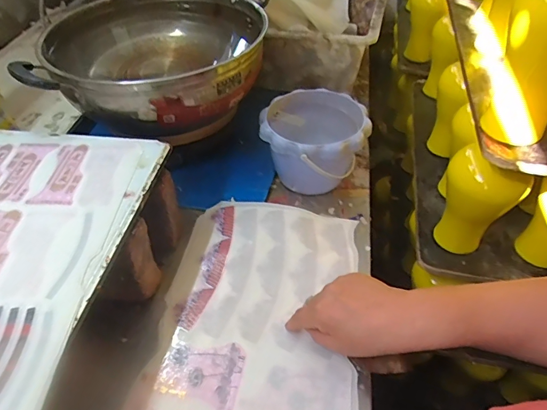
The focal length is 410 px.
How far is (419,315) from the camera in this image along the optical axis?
0.405 m

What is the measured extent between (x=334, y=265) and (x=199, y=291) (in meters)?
0.187

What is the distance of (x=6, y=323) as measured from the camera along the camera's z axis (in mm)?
359

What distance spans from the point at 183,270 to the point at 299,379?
0.724ft

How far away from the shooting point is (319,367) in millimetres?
458

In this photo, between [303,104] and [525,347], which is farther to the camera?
[303,104]

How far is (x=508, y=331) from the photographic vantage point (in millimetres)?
392

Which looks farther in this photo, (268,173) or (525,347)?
(268,173)

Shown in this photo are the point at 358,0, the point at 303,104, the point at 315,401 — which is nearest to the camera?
the point at 315,401

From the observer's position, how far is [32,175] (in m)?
0.506

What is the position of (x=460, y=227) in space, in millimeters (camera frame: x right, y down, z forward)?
(277, 35, 622)

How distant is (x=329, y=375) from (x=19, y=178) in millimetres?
438

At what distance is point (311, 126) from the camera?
2.275 feet

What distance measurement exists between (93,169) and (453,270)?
54.4 centimetres

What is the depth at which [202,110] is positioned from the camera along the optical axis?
0.585m

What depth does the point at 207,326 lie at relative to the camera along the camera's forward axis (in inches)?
19.67

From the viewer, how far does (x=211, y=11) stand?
77.6 centimetres

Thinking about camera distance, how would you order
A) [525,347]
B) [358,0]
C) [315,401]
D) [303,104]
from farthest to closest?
[358,0] → [303,104] → [315,401] → [525,347]

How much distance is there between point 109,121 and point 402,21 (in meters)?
1.459

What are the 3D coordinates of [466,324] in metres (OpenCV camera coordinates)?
(0.185, 0.115, 0.396)

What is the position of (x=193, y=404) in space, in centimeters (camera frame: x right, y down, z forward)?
(-8.6, 21.4, 42.8)

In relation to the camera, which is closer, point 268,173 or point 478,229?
point 478,229

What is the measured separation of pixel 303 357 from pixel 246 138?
1.469 ft
